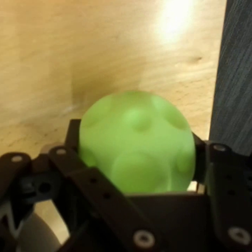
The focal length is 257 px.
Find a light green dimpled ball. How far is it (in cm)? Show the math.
Position in the image: (140, 139)
Opposite edges: (79, 142), (194, 142)
Size in the image = 194 − 79 = 115 px
Physical size ≈ 5.8 cm
Depth = focal length × physical size ÷ size in the image = 257 × 5.8 ÷ 115 = 13.0 cm
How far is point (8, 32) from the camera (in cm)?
14.0
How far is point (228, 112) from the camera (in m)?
1.176
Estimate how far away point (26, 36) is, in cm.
14.3
